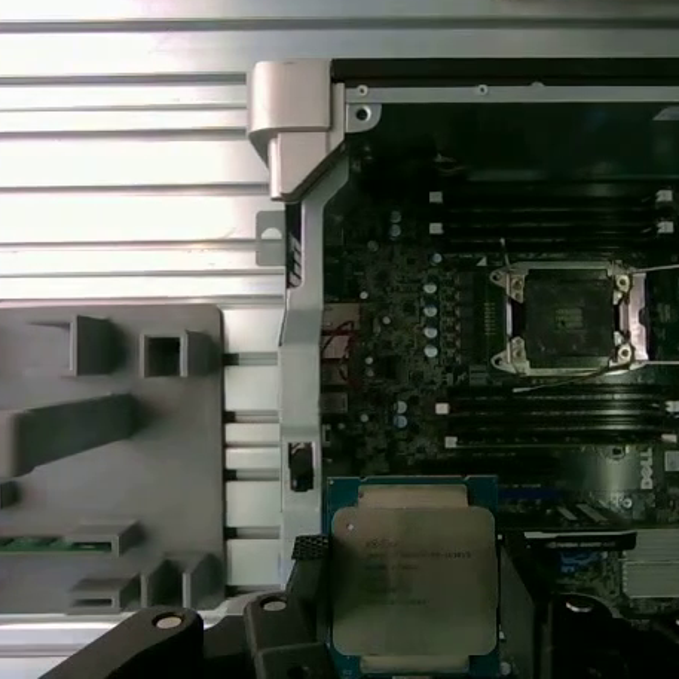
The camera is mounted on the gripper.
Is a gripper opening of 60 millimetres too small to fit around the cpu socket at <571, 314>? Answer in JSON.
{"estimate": true}
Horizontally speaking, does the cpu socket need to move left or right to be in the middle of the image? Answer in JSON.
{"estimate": "left"}
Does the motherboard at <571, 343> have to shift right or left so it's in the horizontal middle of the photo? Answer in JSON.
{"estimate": "left"}
